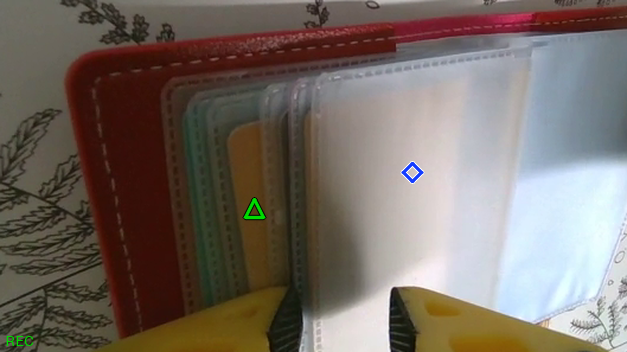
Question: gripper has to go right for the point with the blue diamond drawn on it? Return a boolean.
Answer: true

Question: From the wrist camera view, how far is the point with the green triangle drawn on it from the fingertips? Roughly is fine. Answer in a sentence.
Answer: I'd put it at 3 centimeters.

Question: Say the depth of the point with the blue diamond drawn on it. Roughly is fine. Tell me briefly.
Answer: 9 centimeters.

